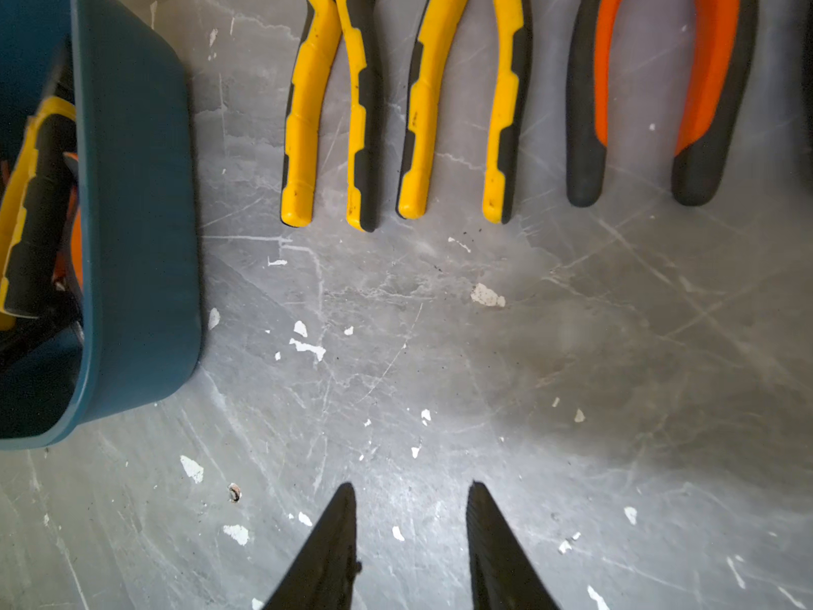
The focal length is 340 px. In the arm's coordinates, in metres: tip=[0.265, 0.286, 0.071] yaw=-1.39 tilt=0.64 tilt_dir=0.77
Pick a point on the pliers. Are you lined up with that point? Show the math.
Pliers: at (717, 81)
Going straight down, the gripper lands at: (459, 437)
Error right in the picture: about 0.089 m
Error up in the picture: about 0.120 m
Picture right, in the arm's axes = (cos(yaw), sin(yaw)) = (cos(-1.39), sin(-1.39)) = (0.180, -0.984)
Picture up, in the arm's axes = (-sin(yaw), cos(yaw)) = (0.984, 0.180)
Move = error right * picture right + error up * picture up = 0.089 * (0.180, -0.984) + 0.120 * (0.984, 0.180) = (0.134, -0.066) m
Target = tip + move = (0.265, 0.286) + (0.134, -0.066) = (0.399, 0.220) m
Length of the move = sqrt(0.134^2 + (-0.066)^2) = 0.149 m
Lined up (within 0.02 m)? 0.149 >= 0.02, so no
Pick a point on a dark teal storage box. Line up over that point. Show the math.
Dark teal storage box: at (148, 138)
Going straight down, the gripper lands at: (459, 437)
Error right in the picture: about -0.157 m
Error up in the picture: about 0.138 m
Picture right, in the arm's axes = (cos(yaw), sin(yaw)) = (cos(-1.39), sin(-1.39)) = (0.180, -0.984)
Picture up, in the arm's axes = (-sin(yaw), cos(yaw)) = (0.984, 0.180)
Move = error right * picture right + error up * picture up = -0.157 * (0.180, -0.984) + 0.138 * (0.984, 0.180) = (0.108, 0.179) m
Target = tip + move = (0.265, 0.286) + (0.108, 0.179) = (0.373, 0.465) m
Length of the move = sqrt(0.108^2 + 0.179^2) = 0.209 m
Already lined up (within 0.02 m)? 0.209 >= 0.02, so no
